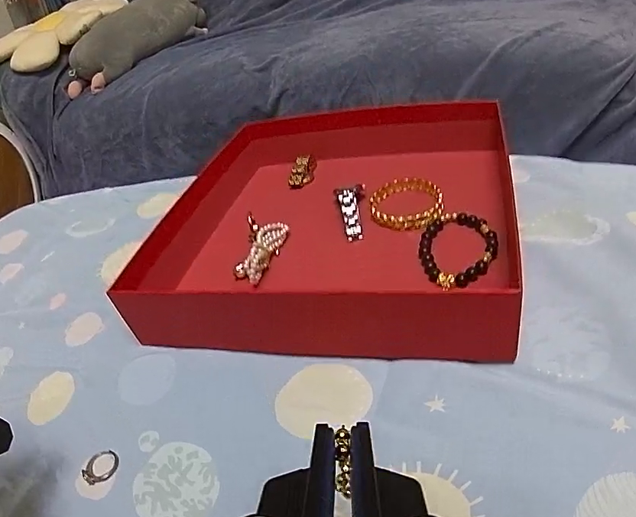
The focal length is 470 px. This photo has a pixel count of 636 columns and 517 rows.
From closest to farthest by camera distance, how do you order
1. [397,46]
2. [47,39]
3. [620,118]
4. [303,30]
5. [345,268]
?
[345,268] → [620,118] → [397,46] → [303,30] → [47,39]

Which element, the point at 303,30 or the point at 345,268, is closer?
the point at 345,268

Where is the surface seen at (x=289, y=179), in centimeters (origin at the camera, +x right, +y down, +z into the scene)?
(-2.6, -7.1, 41.6)

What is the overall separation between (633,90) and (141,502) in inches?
34.32

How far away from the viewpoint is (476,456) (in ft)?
0.616

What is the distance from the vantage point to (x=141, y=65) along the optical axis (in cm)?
111.2

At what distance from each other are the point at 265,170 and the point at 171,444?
0.961ft

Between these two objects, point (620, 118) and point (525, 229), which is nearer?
point (525, 229)

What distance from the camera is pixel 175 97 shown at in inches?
37.86

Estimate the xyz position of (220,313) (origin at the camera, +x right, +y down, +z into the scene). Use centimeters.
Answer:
(-5.3, 2.9, 25.3)

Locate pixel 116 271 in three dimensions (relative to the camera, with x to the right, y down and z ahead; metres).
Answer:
(-0.174, 0.007, 0.381)

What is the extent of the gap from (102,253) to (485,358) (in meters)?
0.351

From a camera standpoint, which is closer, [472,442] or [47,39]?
[472,442]

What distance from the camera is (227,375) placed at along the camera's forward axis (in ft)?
0.856

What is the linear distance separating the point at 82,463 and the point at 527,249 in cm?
30.3

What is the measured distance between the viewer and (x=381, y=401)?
22.5cm

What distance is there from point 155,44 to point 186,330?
3.786 ft

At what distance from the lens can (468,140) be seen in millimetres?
390

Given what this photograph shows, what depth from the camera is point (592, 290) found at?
0.796 ft

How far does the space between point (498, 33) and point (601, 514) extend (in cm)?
80.2

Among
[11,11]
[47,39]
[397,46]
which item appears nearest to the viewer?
[397,46]

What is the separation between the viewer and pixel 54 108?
1121 millimetres

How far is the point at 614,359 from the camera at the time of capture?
0.205m
